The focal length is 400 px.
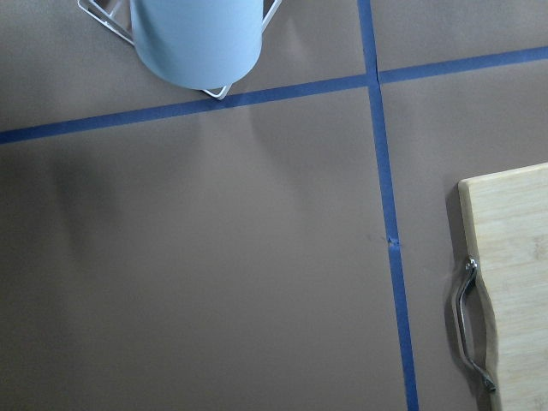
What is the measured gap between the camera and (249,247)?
0.329 meters

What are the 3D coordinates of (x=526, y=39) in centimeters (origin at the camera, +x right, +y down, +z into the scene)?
(20.0, -13.3, 31.3)

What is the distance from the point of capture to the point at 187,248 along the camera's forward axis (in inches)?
12.95

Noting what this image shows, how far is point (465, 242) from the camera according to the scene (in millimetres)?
328

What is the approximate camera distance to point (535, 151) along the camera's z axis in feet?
1.048

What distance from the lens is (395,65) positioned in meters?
0.317

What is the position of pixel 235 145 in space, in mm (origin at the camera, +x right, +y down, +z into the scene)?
(-31, -50, 323)

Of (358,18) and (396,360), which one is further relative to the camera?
(396,360)

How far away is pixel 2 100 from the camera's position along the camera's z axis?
1.055 feet

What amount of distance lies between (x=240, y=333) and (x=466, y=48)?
0.969 ft

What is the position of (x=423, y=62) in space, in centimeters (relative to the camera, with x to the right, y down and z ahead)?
(11.9, -11.5, 31.6)

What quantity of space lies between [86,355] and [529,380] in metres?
0.368

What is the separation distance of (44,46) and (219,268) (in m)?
0.228

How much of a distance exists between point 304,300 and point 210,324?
0.082 metres

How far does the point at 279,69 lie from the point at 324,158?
0.262 ft

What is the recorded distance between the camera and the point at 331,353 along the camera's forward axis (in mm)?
336

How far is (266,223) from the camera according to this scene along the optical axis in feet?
1.074

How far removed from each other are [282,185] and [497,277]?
0.187m

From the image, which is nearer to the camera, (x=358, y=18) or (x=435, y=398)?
(x=358, y=18)

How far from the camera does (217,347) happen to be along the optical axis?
0.335 metres

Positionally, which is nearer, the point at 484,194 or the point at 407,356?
the point at 484,194
